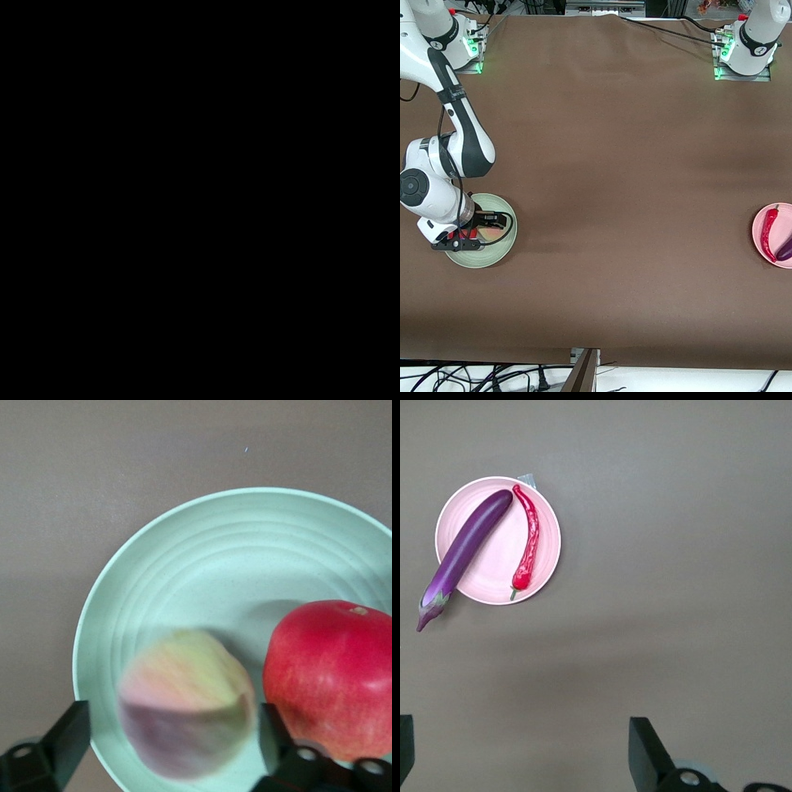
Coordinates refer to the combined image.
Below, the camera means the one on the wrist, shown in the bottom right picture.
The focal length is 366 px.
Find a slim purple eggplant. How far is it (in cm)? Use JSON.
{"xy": [468, 545], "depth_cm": 54.7}
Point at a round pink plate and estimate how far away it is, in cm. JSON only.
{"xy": [503, 559], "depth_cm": 58.4}
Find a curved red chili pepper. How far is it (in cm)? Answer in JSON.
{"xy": [529, 540], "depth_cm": 56.5}
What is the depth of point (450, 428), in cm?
56.8
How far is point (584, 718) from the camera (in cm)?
60.9
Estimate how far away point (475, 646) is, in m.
0.611
